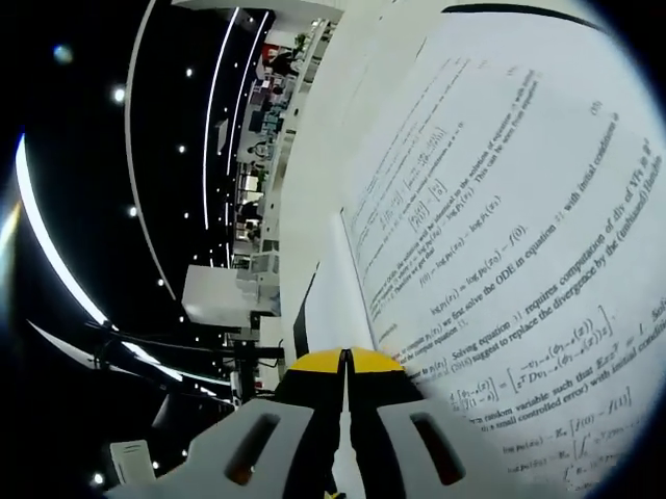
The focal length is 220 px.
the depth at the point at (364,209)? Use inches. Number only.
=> 5.5
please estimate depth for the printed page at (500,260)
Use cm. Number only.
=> 5.1
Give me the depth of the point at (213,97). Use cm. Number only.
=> 334.1
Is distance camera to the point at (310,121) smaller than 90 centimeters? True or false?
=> true
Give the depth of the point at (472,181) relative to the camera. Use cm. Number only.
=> 6.2
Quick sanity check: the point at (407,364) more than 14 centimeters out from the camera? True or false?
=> false
